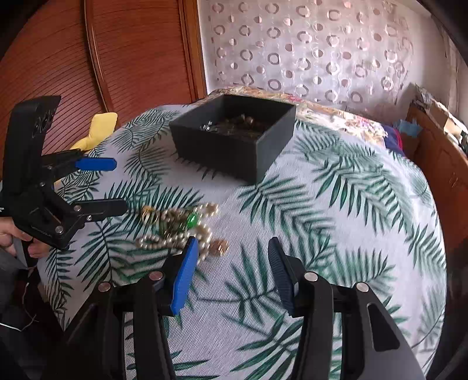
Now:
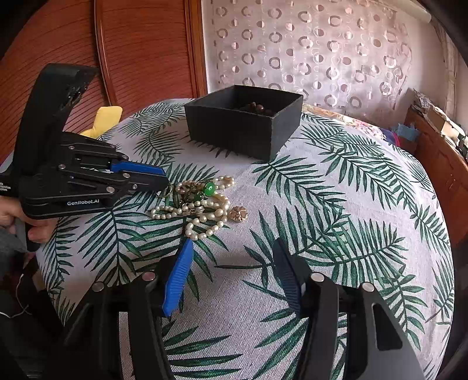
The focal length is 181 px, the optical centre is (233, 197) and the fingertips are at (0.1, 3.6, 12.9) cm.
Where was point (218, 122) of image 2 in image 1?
[202, 143]
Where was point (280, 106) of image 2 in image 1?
[269, 121]
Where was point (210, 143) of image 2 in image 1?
[198, 162]
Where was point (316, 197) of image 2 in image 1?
[302, 226]
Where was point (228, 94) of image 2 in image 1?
[216, 106]
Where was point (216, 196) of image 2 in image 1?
[199, 227]
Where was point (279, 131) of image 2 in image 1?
[266, 152]
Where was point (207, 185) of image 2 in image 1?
[190, 216]
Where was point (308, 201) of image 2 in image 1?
[293, 230]
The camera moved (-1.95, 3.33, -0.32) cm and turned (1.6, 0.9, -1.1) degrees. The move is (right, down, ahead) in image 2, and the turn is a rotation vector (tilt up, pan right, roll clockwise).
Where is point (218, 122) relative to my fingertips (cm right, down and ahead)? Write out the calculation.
Same point in image 1: (202, 143)
Lens distortion: too large to triangulate
Depth ~ 20.5 cm
Right of the camera ~ -1.8 cm
Down from the camera ~ -9.0 cm
From the fingertips = (right, down, depth) - fingertips = (-1.8, -9.0, 20.5) - (0.1, 3.6, 12.9) = (-1.9, -12.6, 7.6) cm
Between the fingers? no
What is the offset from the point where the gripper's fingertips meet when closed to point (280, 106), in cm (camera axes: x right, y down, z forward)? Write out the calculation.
Same point in image 1: (269, 121)
Lens distortion: too large to triangulate
Depth ~ 25.9 cm
Right of the camera ~ 7.7 cm
Down from the camera ~ -14.7 cm
From the fingertips = (right, down, depth) - fingertips = (7.7, -14.7, 25.9) - (0.1, 3.6, 12.9) = (7.6, -18.3, 13.0) cm
Between the fingers? no
